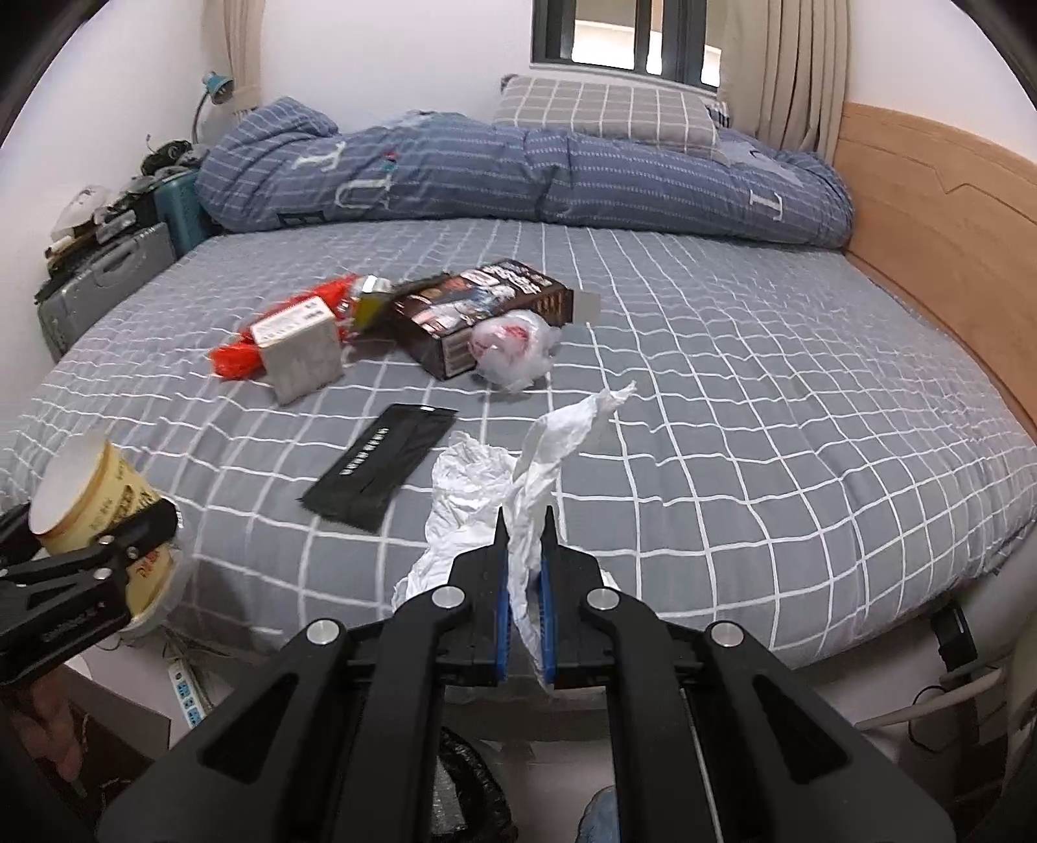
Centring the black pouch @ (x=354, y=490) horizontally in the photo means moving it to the right.
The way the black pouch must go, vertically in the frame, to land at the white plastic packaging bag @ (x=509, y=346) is up.
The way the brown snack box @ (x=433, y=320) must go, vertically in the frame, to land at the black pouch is down.
